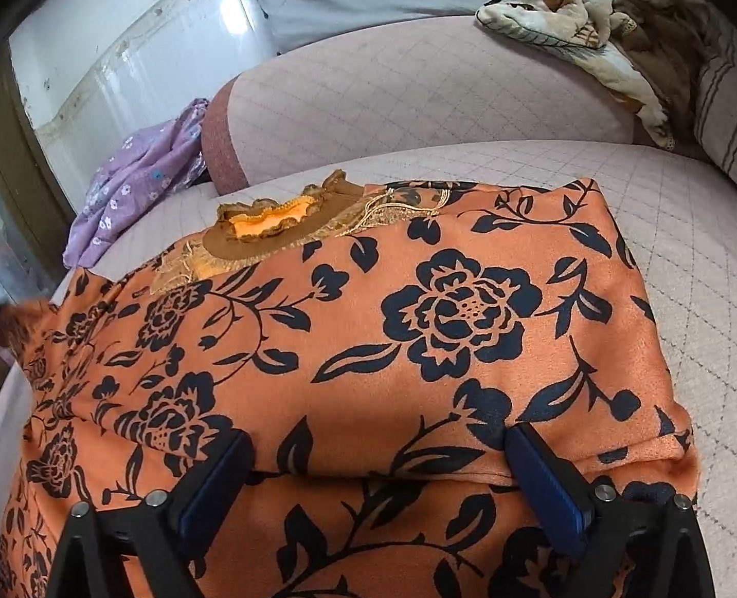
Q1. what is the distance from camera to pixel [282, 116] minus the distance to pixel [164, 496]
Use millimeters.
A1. ~339 mm

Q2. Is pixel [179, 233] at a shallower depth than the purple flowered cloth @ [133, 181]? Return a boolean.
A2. True

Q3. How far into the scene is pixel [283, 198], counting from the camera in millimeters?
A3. ~357 mm

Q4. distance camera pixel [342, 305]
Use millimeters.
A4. ~145 mm

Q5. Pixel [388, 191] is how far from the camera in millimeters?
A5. ~226 mm

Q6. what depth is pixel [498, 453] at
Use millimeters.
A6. ~92 mm

